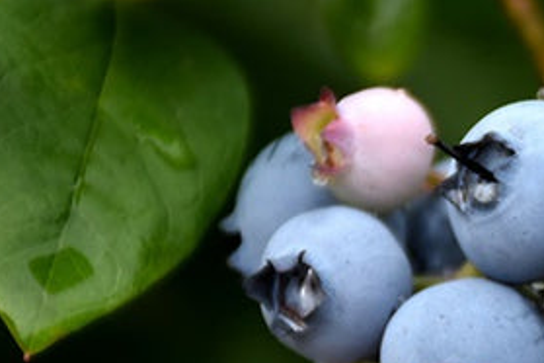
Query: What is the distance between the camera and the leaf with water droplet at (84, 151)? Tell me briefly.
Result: Around 226 mm.
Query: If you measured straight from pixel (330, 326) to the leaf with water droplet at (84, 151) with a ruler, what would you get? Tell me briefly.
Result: About 29 mm apart.
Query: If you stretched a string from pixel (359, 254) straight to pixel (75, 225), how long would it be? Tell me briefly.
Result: Around 26 mm.
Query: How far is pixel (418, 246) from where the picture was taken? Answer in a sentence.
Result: I'd estimate 228 mm.
